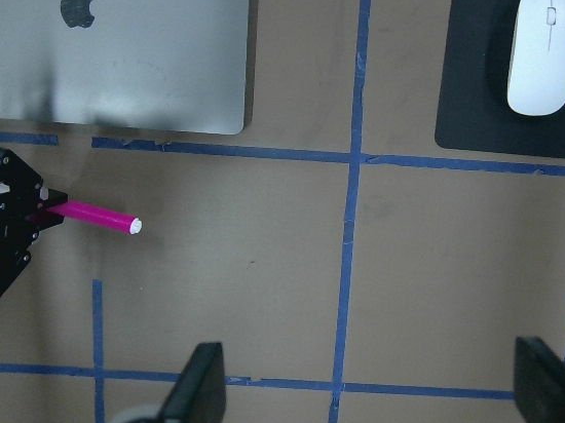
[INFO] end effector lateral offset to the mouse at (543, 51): Right: 17.5 centimeters
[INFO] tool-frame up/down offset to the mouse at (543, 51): Up: 14.0 centimeters
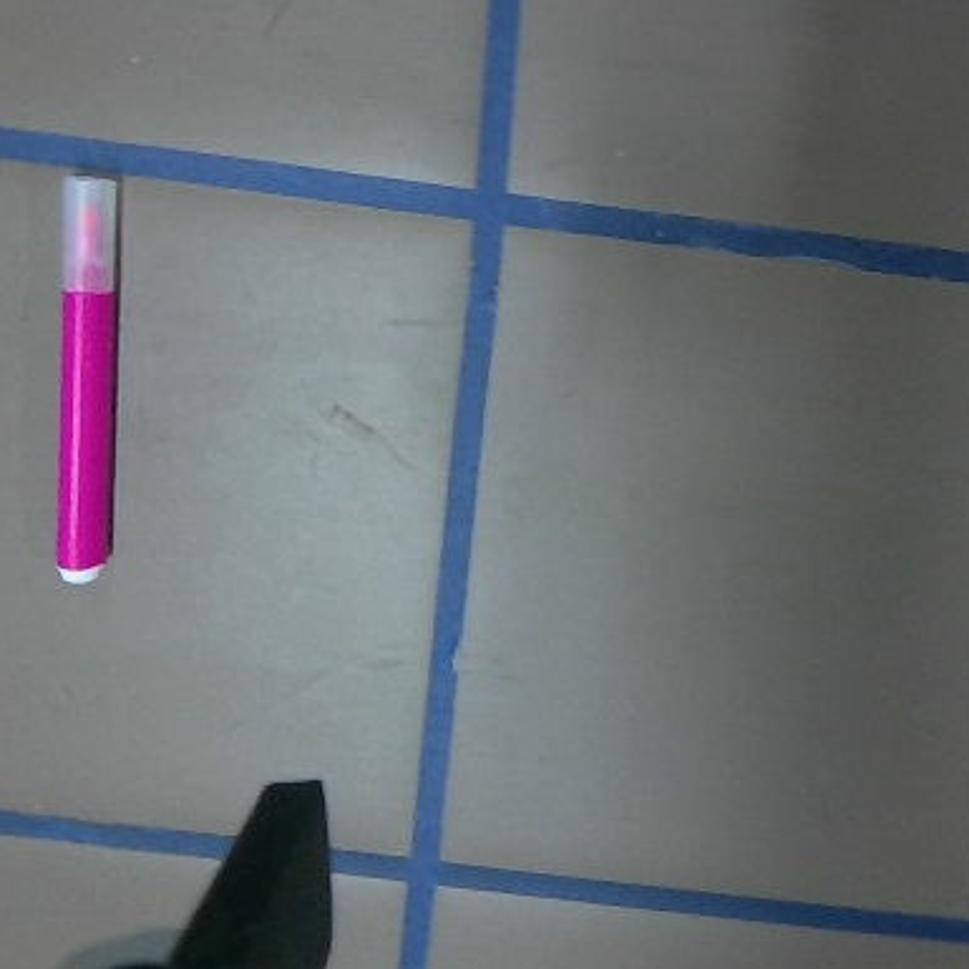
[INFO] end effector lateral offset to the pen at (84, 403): Left: 17.8 centimeters
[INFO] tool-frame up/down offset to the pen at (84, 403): Up: 2.5 centimeters
